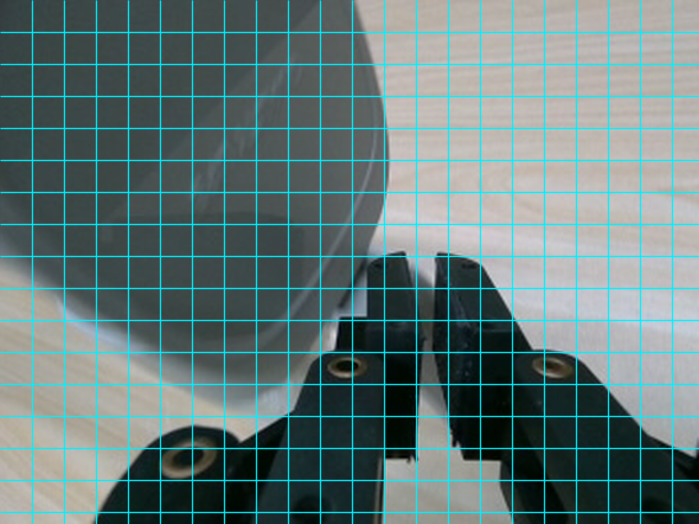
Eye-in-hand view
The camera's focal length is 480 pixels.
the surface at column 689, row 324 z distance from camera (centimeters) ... 17
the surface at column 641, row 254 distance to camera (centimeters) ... 19
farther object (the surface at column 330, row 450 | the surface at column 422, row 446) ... surface at column 422, row 446
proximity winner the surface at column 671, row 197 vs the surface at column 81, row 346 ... surface at column 671, row 197
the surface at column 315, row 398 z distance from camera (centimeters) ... 6
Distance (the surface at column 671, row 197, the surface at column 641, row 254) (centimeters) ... 3
